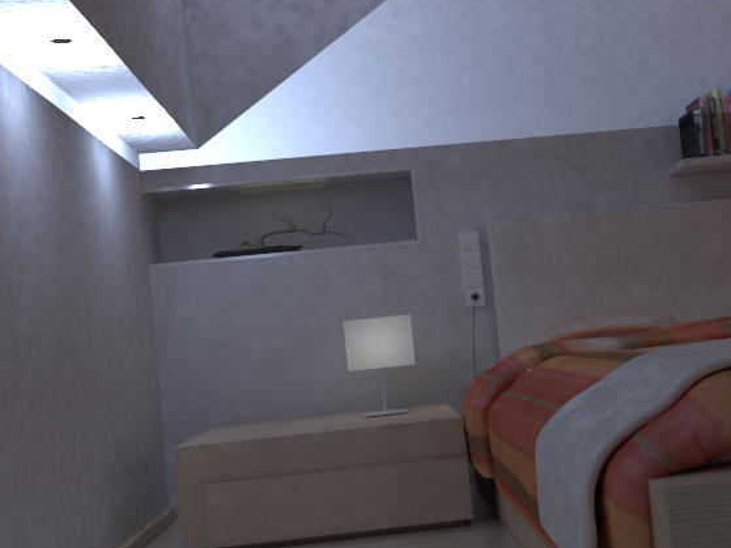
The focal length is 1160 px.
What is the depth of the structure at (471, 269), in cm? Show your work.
Opposite edges: (469, 231), (475, 307)
Physical size ~ 29.2 cm
Size in the image = sqrt((475 - 469)**2 + (307 - 231)**2) = 76 px
Distance = focal length * physical size / size in the image = 1160 * 29.2 / 76 = 445.7 cm
